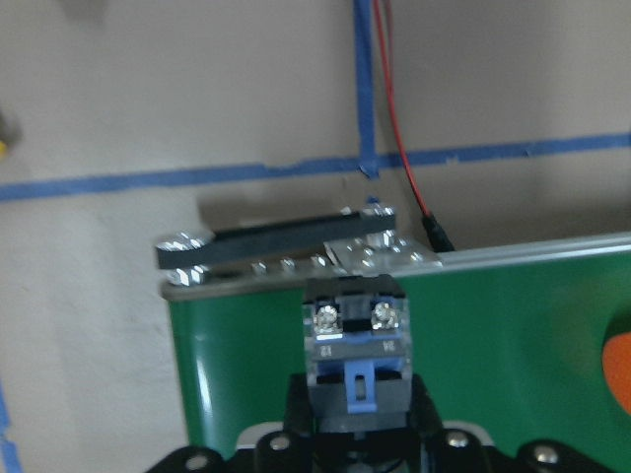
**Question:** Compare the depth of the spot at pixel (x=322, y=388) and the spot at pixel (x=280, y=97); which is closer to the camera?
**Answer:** The spot at pixel (x=322, y=388).

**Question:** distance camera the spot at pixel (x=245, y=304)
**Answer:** Approximately 8.4 inches.

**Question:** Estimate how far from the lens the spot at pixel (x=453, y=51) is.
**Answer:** Approximately 10.6 inches.

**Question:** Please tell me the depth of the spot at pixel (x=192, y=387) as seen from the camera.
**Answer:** Approximately 8.7 inches.

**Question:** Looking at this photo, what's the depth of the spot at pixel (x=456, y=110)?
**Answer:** Approximately 11.0 inches.

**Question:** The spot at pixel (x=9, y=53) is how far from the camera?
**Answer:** Approximately 9.5 inches.

